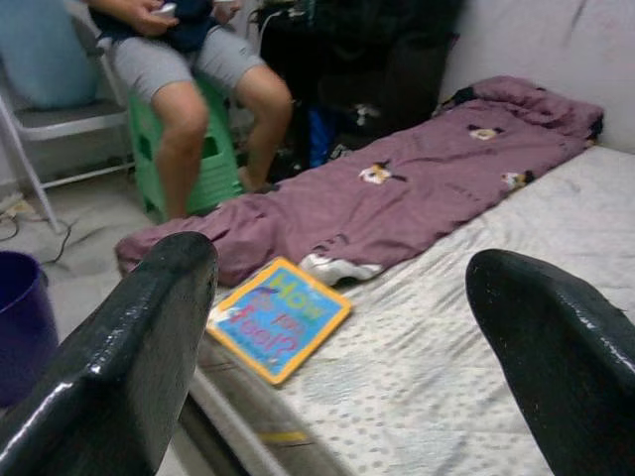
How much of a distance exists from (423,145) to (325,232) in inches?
21.16

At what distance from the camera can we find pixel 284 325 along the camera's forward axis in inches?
23.81

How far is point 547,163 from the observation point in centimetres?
109.7

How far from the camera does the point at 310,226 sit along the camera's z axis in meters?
0.81

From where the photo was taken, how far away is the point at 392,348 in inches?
23.05

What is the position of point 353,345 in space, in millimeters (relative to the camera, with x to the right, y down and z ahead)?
(50, 161, 589)

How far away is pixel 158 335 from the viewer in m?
0.07

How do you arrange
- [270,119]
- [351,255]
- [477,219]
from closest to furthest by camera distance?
[351,255], [477,219], [270,119]

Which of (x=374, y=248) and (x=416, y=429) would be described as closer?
(x=416, y=429)

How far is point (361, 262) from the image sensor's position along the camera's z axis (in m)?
0.71

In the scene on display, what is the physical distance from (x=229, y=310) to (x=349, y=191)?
447 millimetres

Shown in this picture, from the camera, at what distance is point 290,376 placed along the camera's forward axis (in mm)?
546

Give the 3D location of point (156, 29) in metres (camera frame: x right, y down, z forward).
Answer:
(-0.437, -0.554, 1.073)

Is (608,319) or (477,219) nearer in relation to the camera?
(608,319)

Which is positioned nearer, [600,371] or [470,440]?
[600,371]

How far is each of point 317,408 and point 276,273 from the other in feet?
0.80

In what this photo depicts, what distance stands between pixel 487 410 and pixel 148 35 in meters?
1.18

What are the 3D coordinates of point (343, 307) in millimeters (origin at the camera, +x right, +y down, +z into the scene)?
(38, 114, 634)

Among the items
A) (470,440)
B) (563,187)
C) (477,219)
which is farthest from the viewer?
(563,187)

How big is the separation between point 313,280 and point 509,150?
796mm

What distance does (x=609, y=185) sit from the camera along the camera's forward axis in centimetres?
103.7

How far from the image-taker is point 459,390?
20.75 inches

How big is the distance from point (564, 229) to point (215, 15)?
112.9 cm
